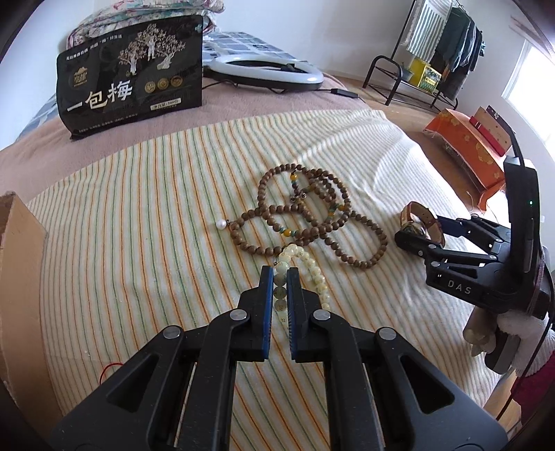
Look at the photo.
Operator: am i right that the point at [368, 153] is further from camera than the point at [354, 198]
Robot: Yes
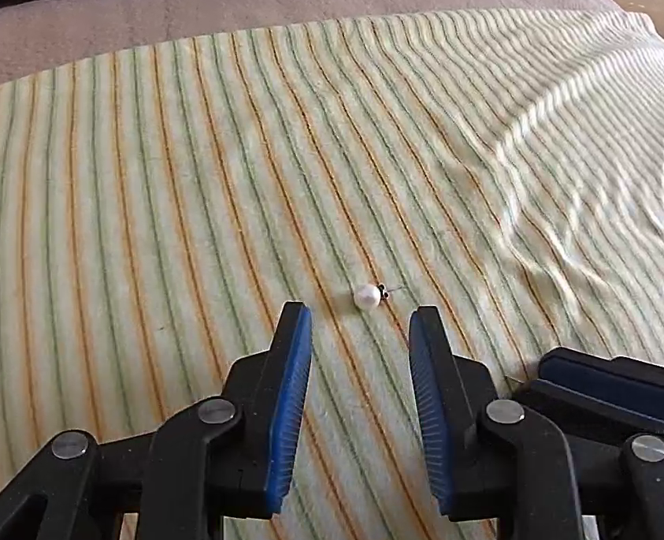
Operator: am i right that the point at [196, 316] is further from camera than the point at [65, 471]
Robot: Yes
